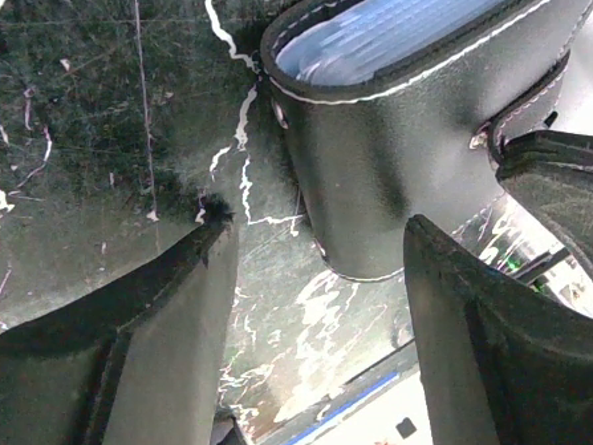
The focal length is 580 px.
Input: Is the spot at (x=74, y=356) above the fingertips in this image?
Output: no
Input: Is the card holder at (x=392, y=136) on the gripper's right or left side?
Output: right
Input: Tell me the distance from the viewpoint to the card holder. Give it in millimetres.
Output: approx. 111 mm
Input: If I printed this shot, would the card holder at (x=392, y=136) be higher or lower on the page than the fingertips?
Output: higher
